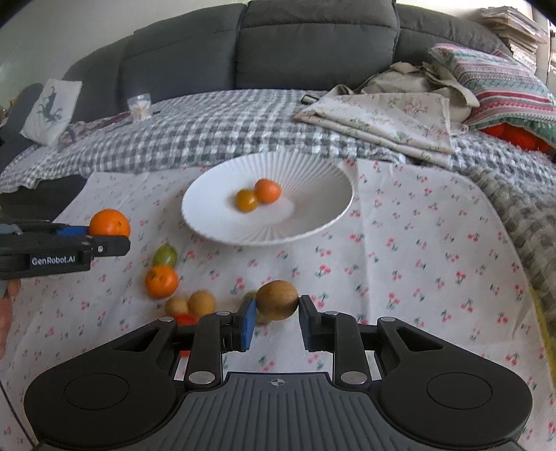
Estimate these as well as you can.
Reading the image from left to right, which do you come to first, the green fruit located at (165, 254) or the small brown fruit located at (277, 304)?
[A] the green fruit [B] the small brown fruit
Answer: [A]
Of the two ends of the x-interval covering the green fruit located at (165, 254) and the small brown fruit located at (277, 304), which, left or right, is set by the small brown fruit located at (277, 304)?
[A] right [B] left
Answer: [A]
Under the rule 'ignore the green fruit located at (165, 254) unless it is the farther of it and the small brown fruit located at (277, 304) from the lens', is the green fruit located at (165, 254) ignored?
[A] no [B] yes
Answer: [A]
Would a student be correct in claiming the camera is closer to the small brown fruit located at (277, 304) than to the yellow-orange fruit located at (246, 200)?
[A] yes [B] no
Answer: [A]
